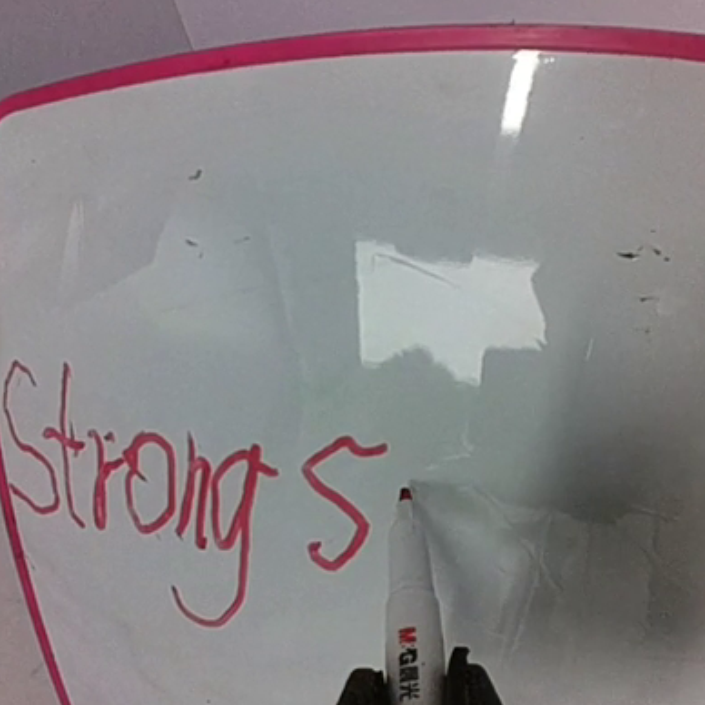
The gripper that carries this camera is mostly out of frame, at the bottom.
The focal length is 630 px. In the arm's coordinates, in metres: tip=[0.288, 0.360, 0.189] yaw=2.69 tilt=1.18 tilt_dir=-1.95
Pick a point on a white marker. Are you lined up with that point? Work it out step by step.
White marker: pixel (406, 616)
Where the gripper would land if lowered vertically: (428, 689)
Gap right in the image ≈ -0.003 m
Gap up in the image ≈ 0.010 m
Image right, in the arm's axes = (cos(yaw), sin(yaw)) = (cos(2.69), sin(2.69)) = (-0.900, 0.436)
Image up, in the arm's axes = (-sin(yaw), cos(yaw)) = (-0.436, -0.900)
Move = gap right × image right + gap up × image up = -0.003 × (-0.900, 0.436) + 0.010 × (-0.436, -0.900) = (-0.002, -0.010) m
Target = tip + move = (0.288, 0.360) + (-0.002, -0.010) = (0.286, 0.350) m
Distance to move = √((-0.002)² + (-0.010)²) = 0.010 m
Lined up (within 0.02 m)? 0.010 < 0.02, so yes
